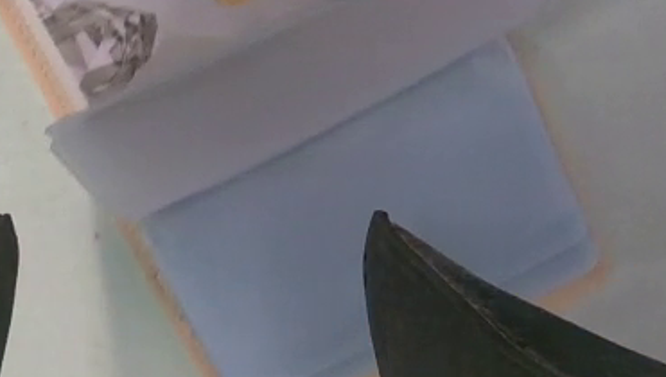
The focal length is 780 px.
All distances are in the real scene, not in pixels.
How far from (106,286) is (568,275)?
11.8 centimetres

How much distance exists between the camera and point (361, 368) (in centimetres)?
20.2

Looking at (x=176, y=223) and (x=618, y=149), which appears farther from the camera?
(x=618, y=149)

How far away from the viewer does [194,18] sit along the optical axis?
0.166m

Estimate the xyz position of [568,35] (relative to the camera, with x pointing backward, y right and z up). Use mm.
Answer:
(-198, 56, 37)

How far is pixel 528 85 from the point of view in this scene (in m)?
0.199

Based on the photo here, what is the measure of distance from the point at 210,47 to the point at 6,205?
2.44 inches

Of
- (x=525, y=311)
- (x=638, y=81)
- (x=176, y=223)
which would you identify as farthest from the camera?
(x=638, y=81)

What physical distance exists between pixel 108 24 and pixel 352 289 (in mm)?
87

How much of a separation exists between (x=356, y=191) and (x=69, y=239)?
7.0 cm

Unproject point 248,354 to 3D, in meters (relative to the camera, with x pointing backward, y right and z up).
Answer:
(-0.190, -0.021, -0.040)

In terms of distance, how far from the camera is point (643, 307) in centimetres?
22.1

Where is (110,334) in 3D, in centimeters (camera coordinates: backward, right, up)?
(-18.8, -5.5, -3.7)

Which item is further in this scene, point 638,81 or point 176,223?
point 638,81

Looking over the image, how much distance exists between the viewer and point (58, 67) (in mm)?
163

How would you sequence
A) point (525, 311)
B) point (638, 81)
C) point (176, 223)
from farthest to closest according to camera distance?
1. point (638, 81)
2. point (176, 223)
3. point (525, 311)

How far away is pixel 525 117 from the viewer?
199 mm

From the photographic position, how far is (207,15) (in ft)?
0.546

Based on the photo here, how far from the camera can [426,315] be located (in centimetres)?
11.6

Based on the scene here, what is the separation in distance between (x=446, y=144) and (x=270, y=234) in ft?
0.159

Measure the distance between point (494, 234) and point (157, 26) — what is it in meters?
0.099

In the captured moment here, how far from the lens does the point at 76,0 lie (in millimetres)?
160
